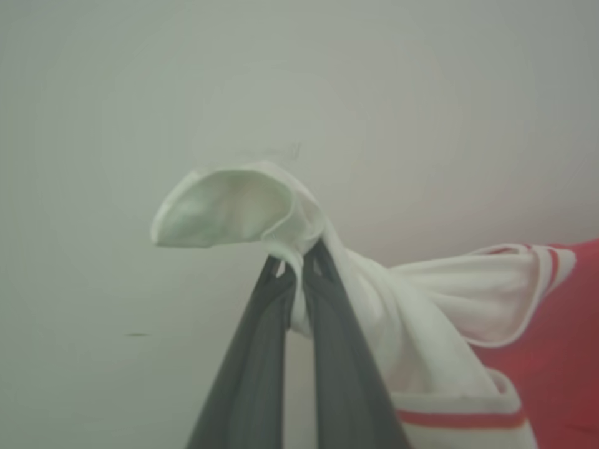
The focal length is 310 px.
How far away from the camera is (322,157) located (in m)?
0.209

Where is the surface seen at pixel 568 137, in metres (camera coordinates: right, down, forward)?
(0.202, -0.066, 0.217)

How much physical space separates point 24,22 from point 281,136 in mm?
189

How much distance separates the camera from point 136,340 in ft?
0.833

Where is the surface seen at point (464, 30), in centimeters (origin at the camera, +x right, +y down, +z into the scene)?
(13.3, -15.6, 23.3)

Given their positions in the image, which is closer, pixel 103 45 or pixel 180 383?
pixel 103 45

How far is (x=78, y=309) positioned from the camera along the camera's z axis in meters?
0.241

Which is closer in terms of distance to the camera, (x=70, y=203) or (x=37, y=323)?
(x=70, y=203)

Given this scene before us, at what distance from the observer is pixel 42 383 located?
265 millimetres

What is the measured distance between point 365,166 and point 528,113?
0.408 feet

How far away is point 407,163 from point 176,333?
0.224 m

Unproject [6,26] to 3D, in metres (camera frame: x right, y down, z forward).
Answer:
(-0.196, -0.132, 0.194)

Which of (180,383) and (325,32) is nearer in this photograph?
(325,32)

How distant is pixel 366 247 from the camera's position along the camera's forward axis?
236 millimetres

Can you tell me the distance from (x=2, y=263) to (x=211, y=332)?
0.160 m

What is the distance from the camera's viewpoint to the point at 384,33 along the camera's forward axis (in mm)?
228

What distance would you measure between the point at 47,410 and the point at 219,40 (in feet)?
1.145

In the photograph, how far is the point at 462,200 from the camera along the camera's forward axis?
0.748ft

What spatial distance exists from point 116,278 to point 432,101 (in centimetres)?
26.2

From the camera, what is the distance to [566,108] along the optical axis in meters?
0.214

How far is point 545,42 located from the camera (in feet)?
0.779
